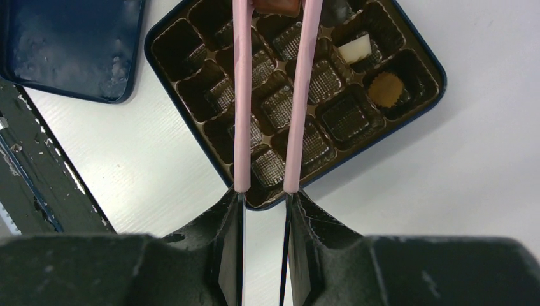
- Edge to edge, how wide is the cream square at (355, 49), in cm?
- Approximately 1.7 cm.
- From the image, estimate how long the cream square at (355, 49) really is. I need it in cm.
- Approximately 2.5 cm.
